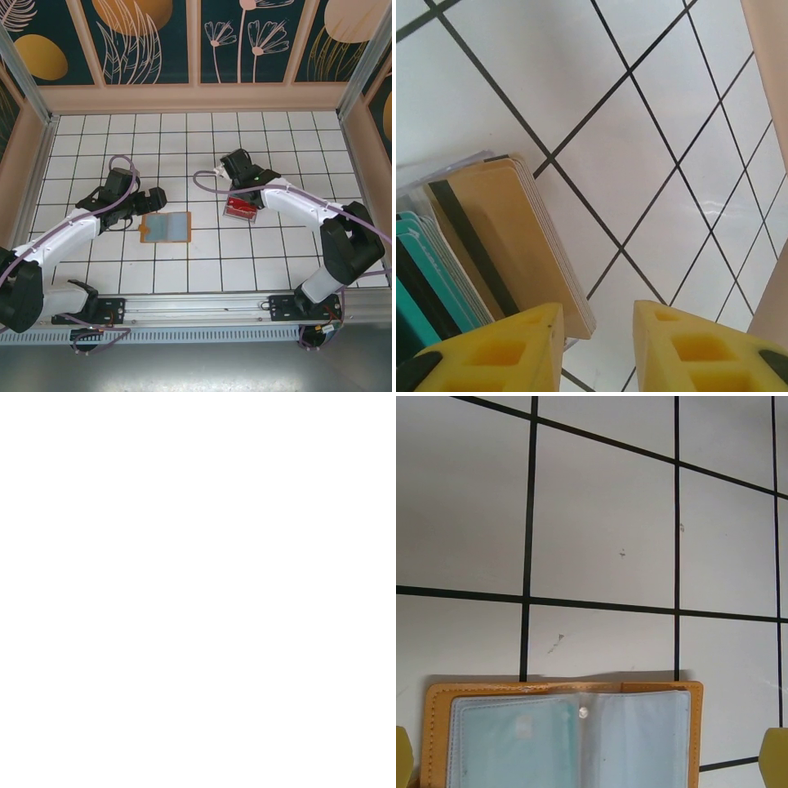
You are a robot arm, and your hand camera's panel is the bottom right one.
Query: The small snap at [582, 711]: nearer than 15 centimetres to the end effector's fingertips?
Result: Yes
